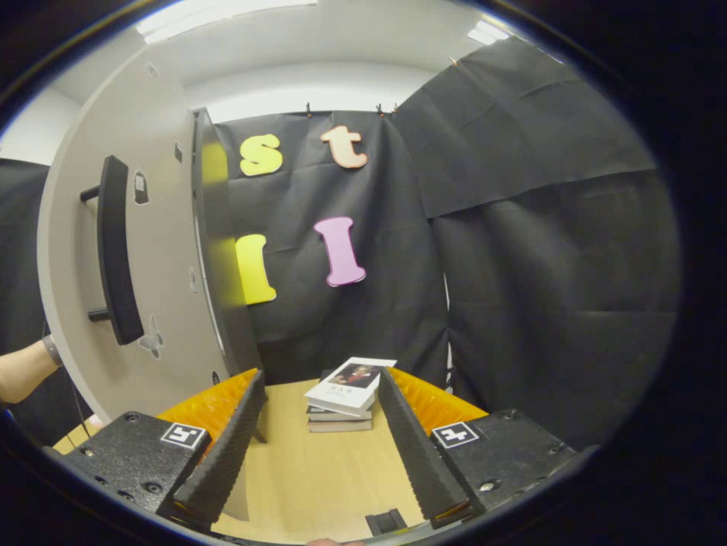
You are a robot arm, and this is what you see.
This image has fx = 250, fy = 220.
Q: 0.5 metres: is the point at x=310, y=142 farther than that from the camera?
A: Yes.
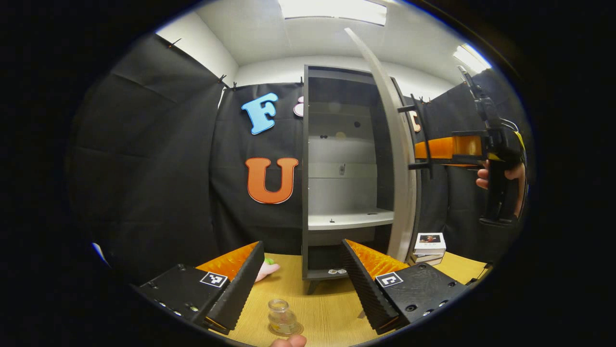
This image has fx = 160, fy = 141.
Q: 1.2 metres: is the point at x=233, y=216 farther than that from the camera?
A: No.
